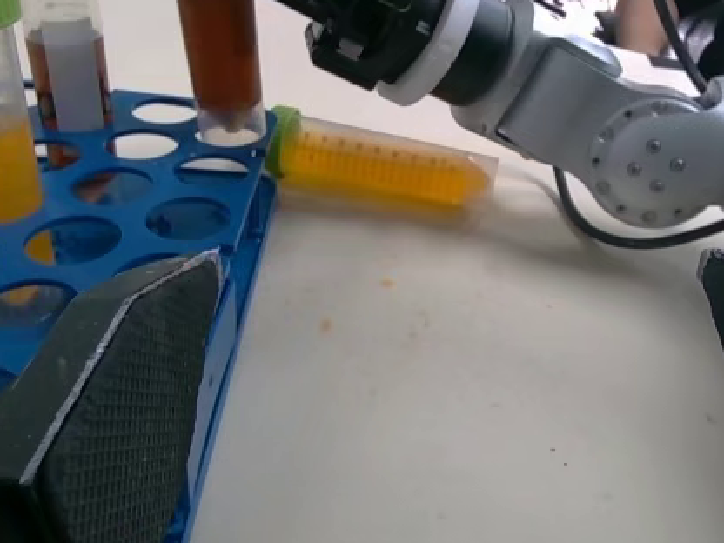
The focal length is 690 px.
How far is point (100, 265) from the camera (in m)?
0.20
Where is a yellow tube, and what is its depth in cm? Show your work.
Position in the image: (317, 155)
Endpoints: (371, 200), (387, 134)
Span in pixels = sqrt((387 - 371)**2 + (200 - 134)**2) = 68 px
True span ~ 3.4 cm
Depth = focal length * true span / span in pixels = 690 * 3.4 / 68 = 34.5 cm
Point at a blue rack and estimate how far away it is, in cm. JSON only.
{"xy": [115, 213], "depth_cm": 23.1}
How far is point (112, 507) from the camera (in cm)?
6.7
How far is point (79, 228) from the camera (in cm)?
23.0
